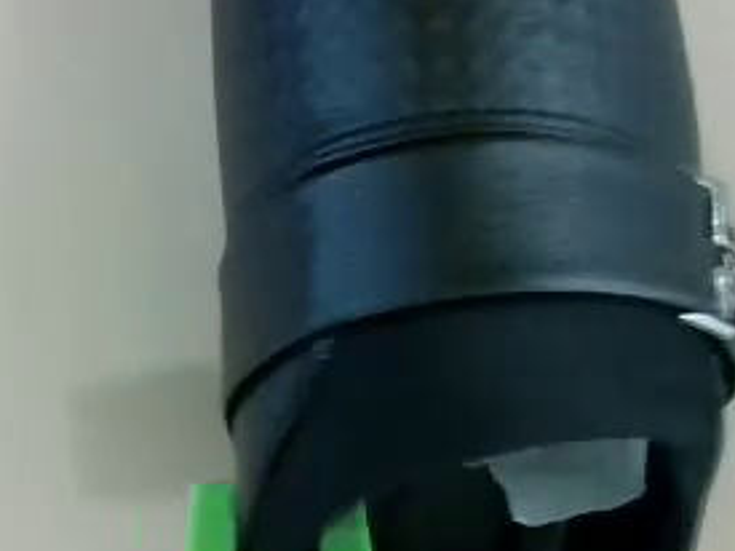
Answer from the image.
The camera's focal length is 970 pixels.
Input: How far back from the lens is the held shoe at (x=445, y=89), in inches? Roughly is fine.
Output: About 5 in
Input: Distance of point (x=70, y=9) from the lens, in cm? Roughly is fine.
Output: About 19 cm
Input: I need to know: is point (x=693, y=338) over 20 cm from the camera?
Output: No
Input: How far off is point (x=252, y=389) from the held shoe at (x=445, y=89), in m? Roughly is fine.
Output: About 0.05 m
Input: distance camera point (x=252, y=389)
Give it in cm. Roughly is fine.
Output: About 12 cm
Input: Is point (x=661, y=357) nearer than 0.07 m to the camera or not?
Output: No
